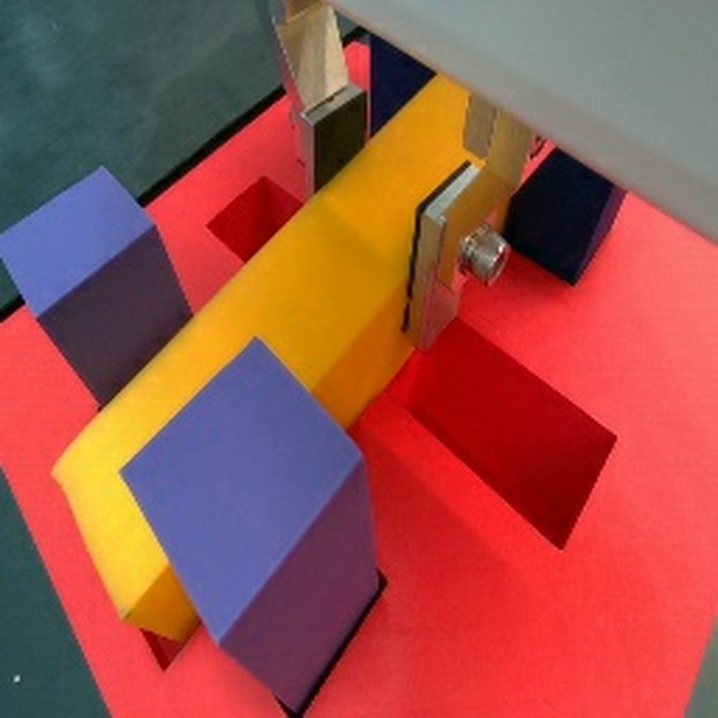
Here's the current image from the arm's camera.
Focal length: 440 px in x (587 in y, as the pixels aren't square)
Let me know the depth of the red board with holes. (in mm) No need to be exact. 161
